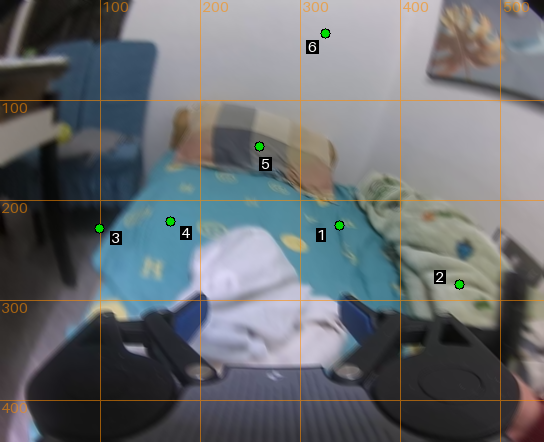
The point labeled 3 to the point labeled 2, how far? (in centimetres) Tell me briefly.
Around 144.2 cm, point to point.

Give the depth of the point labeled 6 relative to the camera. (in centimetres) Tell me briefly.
Around 102.9 cm.

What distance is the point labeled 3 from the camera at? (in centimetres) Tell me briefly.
The point labeled 3 sits about 106.7 cm away.

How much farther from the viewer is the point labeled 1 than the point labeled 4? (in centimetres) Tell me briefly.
29.4 cm, approximately.

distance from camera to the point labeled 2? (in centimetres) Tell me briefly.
Somewhere near 43.5 cm.

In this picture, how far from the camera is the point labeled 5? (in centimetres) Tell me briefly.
104.8 cm or so.

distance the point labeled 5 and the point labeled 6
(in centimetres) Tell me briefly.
They're about 79.5 cm apart.

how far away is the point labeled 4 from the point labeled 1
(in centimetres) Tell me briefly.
56.3 cm or so.

